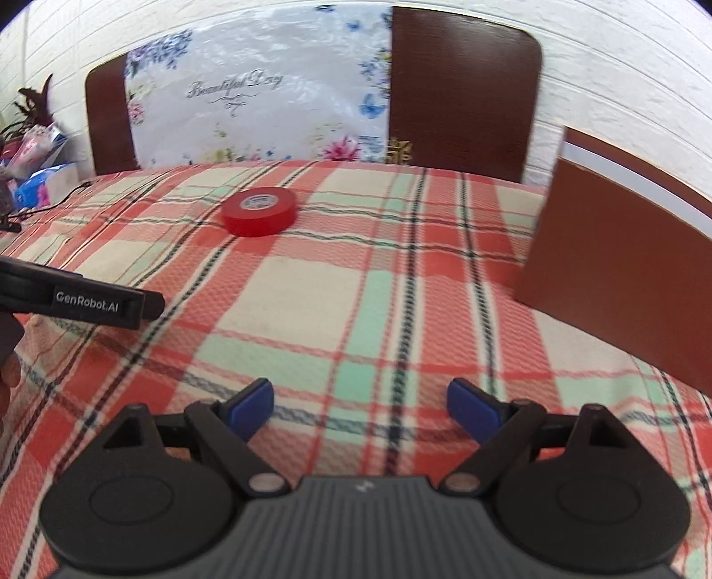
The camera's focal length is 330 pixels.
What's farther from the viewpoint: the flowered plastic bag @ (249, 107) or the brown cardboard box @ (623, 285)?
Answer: flowered plastic bag
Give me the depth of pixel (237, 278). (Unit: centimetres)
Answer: 21.6
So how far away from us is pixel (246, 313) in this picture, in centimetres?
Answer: 19.1
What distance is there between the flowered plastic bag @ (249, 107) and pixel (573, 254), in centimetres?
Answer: 45.8
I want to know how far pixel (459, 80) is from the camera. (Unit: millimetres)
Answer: 346
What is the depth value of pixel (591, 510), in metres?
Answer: 0.040
